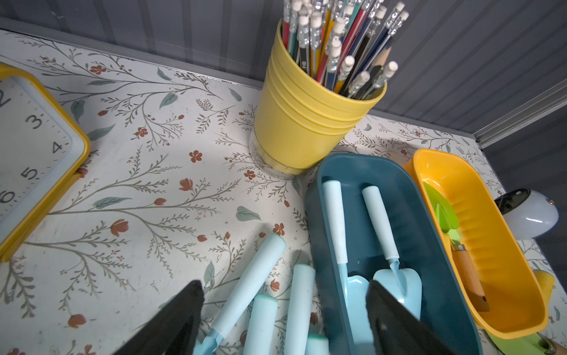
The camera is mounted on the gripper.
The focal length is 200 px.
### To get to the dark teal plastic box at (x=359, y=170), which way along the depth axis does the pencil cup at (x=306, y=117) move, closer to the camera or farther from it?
Farther

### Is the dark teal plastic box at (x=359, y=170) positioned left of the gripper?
No

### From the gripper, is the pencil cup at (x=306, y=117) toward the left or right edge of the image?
Right

